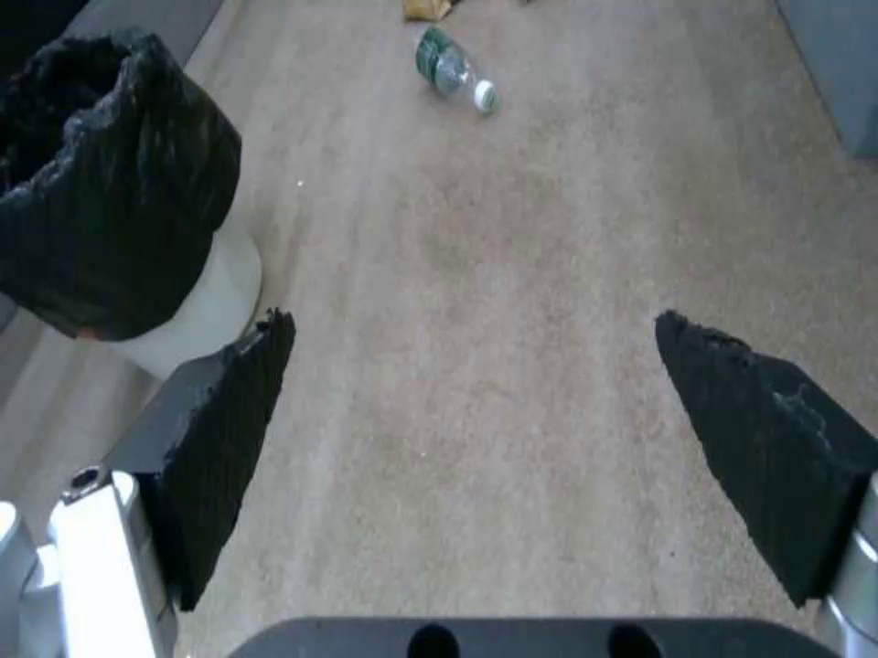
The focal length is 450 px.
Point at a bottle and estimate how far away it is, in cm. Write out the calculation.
Pixel: (452, 69)
Edges: (420, 41), (491, 113)
Apparent size = sqrt((491 - 420)**2 + (113 - 41)**2) = 101 px
Real size ~ 15.2 cm
Depth = focal length * real size / apparent size = 450 * 15.2 / 101 = 67.7 cm
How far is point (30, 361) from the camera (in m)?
0.77
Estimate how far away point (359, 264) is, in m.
0.63
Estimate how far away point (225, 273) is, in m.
0.58
